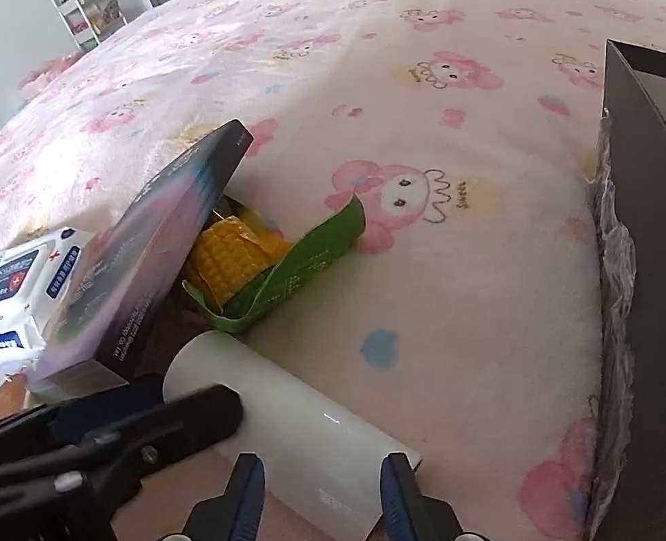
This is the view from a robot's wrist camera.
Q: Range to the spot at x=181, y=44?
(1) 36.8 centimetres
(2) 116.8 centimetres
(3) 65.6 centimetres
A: (3)
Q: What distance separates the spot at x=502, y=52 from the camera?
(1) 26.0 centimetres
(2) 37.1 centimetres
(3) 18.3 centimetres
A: (2)
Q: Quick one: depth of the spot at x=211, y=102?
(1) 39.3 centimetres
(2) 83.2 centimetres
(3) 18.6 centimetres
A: (1)
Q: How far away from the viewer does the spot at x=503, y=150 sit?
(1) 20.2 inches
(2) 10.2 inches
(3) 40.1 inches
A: (2)
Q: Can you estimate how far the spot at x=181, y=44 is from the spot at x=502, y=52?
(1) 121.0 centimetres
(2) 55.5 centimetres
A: (2)
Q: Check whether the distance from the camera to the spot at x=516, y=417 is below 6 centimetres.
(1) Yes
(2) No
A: (2)
